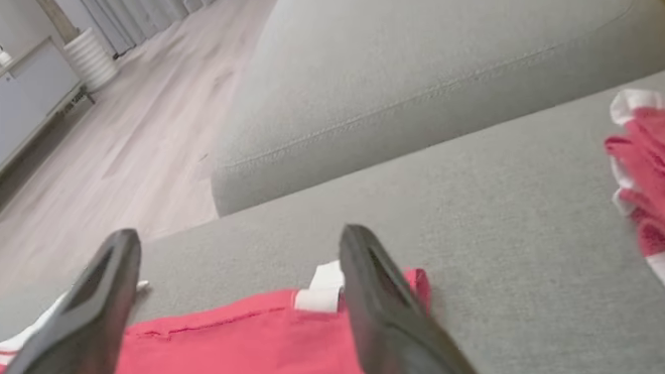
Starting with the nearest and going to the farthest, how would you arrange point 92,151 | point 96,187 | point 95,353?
point 95,353
point 96,187
point 92,151

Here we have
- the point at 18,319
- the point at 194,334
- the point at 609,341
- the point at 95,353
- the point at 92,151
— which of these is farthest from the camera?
the point at 92,151

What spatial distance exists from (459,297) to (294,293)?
0.319ft

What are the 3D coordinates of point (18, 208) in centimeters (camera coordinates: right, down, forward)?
(-148.8, 9.7, 213.4)

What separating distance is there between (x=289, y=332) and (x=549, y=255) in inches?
5.86

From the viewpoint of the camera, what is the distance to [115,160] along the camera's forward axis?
198.2 centimetres

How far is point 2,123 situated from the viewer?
2356 mm

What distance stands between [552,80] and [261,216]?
1.081 feet

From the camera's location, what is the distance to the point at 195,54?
272.6 centimetres

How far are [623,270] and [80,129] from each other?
9.764 ft

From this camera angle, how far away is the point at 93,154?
7.270 feet

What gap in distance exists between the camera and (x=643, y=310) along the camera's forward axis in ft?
0.81

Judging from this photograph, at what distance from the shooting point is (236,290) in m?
0.37

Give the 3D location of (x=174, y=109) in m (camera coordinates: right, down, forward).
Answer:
(-0.697, -0.348, 2.132)

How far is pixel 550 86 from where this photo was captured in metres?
0.56

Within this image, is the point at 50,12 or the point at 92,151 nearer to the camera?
the point at 92,151

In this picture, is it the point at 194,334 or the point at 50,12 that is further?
the point at 50,12

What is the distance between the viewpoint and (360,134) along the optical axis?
1.999ft

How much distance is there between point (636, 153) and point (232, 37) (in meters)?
2.58

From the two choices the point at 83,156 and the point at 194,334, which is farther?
the point at 83,156

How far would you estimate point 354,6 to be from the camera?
0.81 metres

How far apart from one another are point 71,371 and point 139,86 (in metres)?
3.03

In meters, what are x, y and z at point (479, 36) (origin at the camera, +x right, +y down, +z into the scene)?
(0.158, -0.166, 0.594)
